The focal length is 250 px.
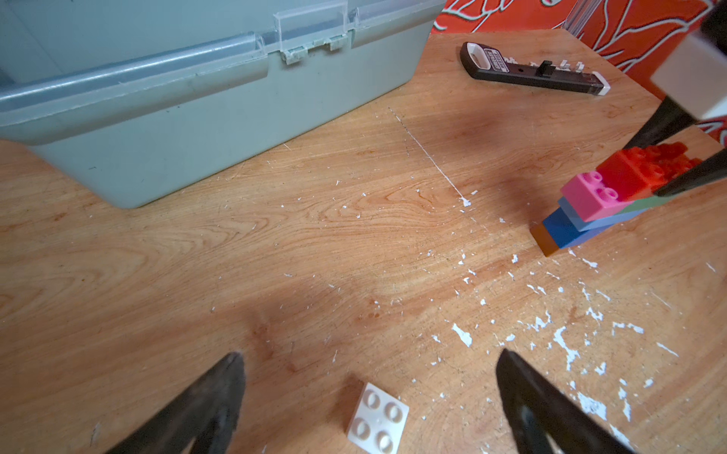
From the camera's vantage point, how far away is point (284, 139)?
297 millimetres

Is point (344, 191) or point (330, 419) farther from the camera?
point (344, 191)

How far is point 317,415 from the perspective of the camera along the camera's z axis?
7.06 inches

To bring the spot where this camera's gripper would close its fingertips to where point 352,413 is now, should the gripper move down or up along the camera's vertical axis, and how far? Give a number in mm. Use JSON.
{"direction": "down", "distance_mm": 80}

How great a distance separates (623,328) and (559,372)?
9.2 centimetres

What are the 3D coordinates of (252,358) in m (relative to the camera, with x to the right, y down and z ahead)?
(-0.087, 0.098, 0.191)

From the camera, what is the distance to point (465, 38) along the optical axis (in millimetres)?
537

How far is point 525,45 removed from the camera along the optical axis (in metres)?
0.56

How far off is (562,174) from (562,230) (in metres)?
0.14

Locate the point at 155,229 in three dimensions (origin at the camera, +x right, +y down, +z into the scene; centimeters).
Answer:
(-19.4, 0.8, 23.2)

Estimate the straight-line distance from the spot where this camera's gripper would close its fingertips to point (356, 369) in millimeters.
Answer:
118

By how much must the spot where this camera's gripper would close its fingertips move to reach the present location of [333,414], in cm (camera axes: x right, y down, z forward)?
(-2.5, 8.0, 8.6)

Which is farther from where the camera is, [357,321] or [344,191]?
[344,191]

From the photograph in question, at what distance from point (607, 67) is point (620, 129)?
239mm

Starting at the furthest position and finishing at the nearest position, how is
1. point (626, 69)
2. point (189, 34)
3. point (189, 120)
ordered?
point (626, 69)
point (189, 120)
point (189, 34)

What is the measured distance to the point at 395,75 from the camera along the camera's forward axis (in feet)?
1.20

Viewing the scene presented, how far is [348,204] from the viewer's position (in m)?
0.28

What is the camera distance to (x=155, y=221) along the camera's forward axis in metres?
0.23

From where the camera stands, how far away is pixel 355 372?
0.643ft

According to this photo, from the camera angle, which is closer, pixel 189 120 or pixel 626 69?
pixel 189 120

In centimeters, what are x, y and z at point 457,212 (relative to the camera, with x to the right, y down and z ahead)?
(10.3, -0.8, 29.2)

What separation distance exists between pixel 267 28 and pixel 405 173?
18.9 centimetres

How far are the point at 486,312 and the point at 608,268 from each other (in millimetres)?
165

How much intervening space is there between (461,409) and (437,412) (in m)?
0.02

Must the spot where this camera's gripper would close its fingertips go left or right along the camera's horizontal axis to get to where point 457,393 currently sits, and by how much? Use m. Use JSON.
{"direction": "right", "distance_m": 0.070}

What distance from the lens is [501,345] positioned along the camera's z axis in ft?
0.73

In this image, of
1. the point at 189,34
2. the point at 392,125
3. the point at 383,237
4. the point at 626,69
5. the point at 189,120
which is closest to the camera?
the point at 189,34
